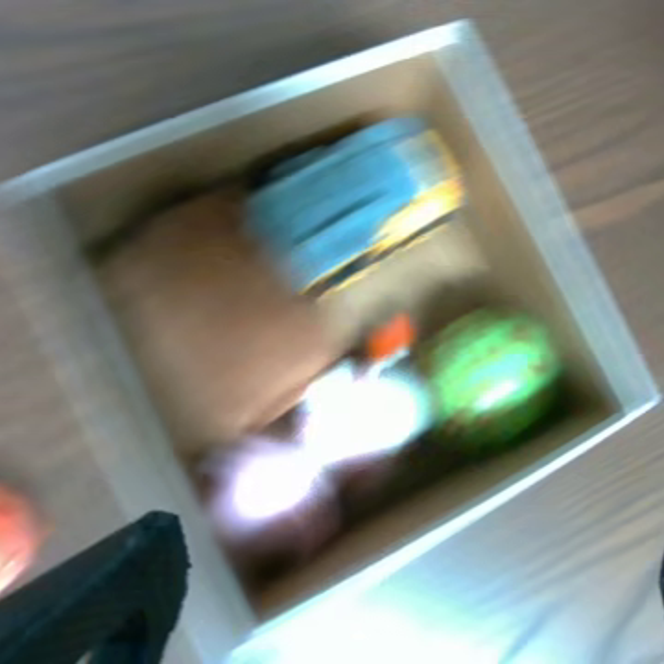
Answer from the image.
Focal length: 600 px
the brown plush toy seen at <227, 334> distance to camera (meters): 0.243
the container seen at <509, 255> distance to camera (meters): 0.285
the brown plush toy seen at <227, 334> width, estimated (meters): 0.066
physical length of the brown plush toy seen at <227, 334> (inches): 3.9
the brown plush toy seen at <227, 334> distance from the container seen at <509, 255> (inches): 5.3
